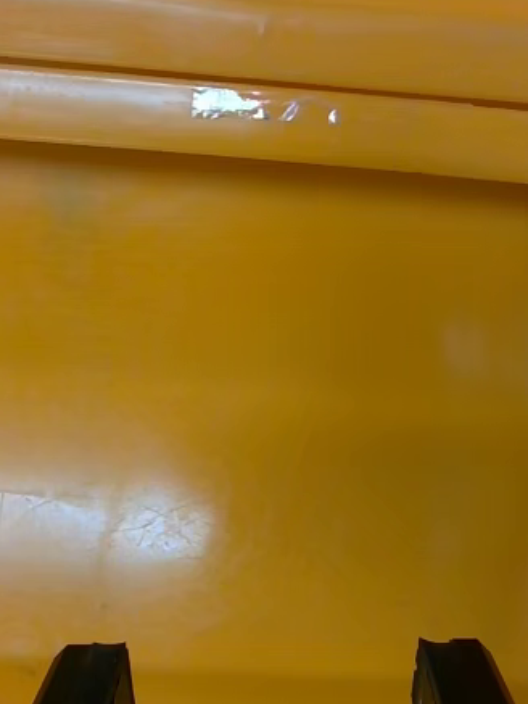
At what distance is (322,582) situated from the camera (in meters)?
0.264

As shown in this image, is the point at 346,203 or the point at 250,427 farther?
the point at 250,427

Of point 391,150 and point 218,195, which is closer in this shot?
point 391,150

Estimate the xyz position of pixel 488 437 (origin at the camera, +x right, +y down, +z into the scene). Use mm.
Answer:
(85, 33, 238)

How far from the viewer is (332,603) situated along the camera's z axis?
26.8 centimetres

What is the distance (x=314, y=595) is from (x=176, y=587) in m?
0.059

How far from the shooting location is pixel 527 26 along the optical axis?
0.130 m

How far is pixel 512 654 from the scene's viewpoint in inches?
11.03

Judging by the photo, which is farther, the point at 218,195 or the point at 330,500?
the point at 330,500

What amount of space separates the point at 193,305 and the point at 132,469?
71mm

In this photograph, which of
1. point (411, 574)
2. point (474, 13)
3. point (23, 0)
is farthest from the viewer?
point (411, 574)

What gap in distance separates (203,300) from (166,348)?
0.074ft

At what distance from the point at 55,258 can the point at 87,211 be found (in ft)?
0.065

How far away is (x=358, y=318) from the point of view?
221 mm

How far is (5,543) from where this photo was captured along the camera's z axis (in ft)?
0.840

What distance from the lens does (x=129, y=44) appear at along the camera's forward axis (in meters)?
0.131

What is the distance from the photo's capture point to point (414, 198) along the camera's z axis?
206 millimetres

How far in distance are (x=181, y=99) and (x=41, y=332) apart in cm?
11.6

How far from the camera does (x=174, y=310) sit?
0.220 m

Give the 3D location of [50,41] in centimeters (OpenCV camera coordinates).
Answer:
(-4.4, -6.4, 13.1)

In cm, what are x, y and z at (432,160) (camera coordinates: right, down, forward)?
(3.7, -4.2, 14.0)

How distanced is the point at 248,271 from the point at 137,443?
79 mm

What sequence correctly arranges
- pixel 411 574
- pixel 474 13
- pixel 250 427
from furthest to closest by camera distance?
pixel 411 574
pixel 250 427
pixel 474 13
